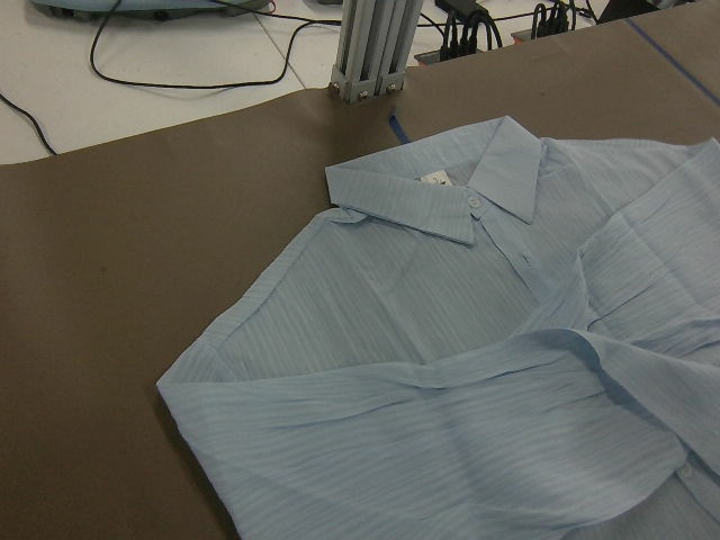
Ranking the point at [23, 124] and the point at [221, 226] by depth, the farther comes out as the point at [23, 124].
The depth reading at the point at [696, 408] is 383mm.
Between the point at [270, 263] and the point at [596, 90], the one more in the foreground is the point at [270, 263].
